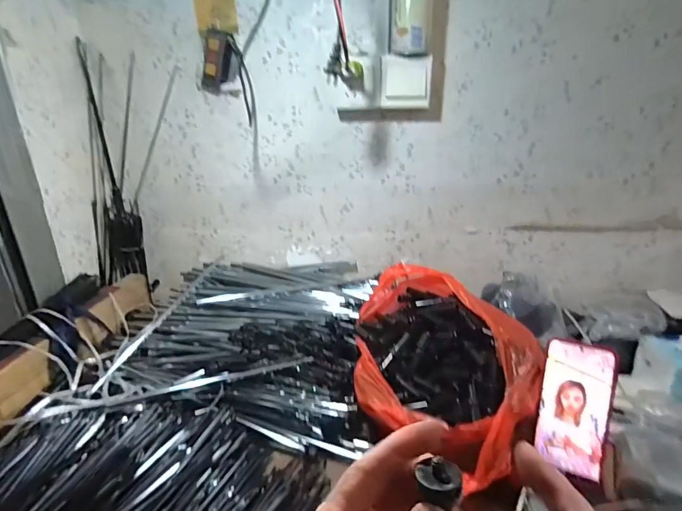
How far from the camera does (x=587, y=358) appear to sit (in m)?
0.51

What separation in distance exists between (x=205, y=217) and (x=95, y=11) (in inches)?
17.01

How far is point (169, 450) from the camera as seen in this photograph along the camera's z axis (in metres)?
0.54

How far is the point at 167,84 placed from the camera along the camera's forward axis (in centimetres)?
82.6

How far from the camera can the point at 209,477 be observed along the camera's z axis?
0.52m

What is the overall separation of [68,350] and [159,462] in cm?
29.6

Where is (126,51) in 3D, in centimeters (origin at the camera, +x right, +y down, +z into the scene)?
(-41.8, -39.8, 80.5)

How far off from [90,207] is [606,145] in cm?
101.3

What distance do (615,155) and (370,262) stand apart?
0.51 meters

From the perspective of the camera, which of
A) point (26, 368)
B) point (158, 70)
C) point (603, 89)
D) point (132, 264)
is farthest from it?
point (132, 264)

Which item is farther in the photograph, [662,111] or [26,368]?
[662,111]

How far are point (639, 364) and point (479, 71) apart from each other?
589mm

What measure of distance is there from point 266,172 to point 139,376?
453 millimetres

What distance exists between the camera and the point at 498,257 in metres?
0.86

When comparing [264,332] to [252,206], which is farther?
[252,206]

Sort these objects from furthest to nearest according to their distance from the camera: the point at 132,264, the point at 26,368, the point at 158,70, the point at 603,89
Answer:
the point at 132,264 → the point at 158,70 → the point at 603,89 → the point at 26,368

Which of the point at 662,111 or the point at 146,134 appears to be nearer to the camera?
the point at 662,111

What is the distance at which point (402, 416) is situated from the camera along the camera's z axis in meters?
0.55

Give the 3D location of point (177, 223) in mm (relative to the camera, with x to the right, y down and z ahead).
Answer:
(-374, -74, 947)

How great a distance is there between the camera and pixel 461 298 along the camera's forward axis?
626 millimetres

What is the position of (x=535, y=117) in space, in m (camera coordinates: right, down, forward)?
(0.354, -0.251, 0.747)

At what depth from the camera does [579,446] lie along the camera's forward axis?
1.623 ft

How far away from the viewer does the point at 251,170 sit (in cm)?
86.5
